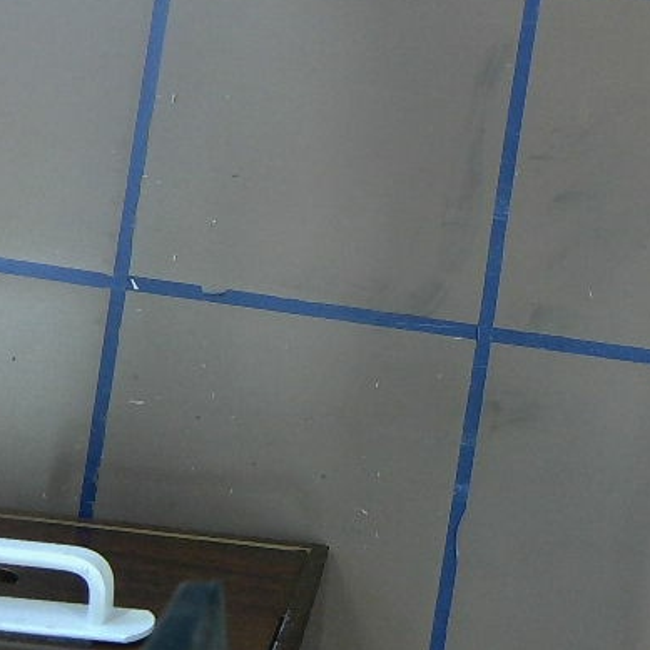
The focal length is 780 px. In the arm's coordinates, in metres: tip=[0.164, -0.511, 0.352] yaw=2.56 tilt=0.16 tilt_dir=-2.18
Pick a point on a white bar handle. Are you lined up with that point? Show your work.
White bar handle: at (97, 622)
Spot straight below the gripper: (418, 428)
Error right in the image ≈ -0.148 m
Error up in the image ≈ -0.068 m
Image right, in the arm's axes = (cos(yaw), sin(yaw)) = (cos(2.56), sin(2.56)) = (-0.836, 0.549)
Image up, in the arm's axes = (-sin(yaw), cos(yaw)) = (-0.549, -0.836)
Move = error right × image right + error up × image up = -0.148 × (-0.836, 0.549) + (-0.068) × (-0.549, -0.836) = (0.161, -0.024) m
New position = tip + move = (0.164, -0.511) + (0.161, -0.024) = (0.325, -0.535) m
Distance to move = √(0.161² + (-0.024)²) = 0.163 m
Lined up (within 0.02 m)? 0.163 ≥ 0.02, so no
